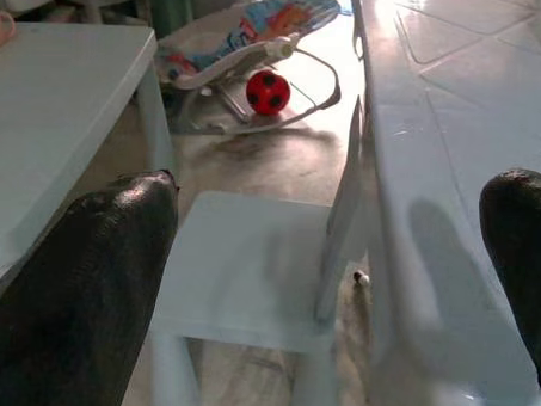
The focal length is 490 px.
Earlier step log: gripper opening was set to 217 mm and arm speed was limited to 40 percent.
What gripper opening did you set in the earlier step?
217 mm
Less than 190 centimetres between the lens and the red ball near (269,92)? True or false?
True.
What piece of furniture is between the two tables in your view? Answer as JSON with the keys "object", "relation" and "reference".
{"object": "chair", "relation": "between", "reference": "two tables"}
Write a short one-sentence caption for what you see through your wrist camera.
A pale plastic chair stands between two tables, with a baby bouncer in the background.
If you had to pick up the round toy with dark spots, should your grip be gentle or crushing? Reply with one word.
Gentle
